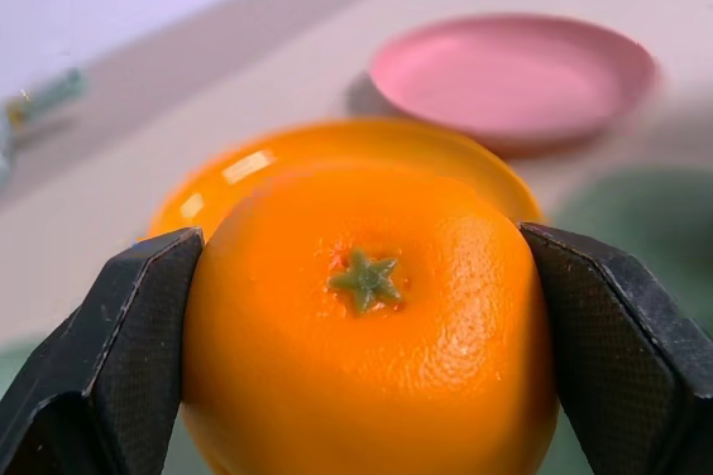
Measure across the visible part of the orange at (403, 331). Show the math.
True size: about 5.9 cm
Edges: (186, 331), (545, 331)
Apparent size = 545 - 186 = 359 px
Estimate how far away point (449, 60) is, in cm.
41.6
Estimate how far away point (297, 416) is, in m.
0.07
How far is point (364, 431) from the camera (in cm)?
6.7
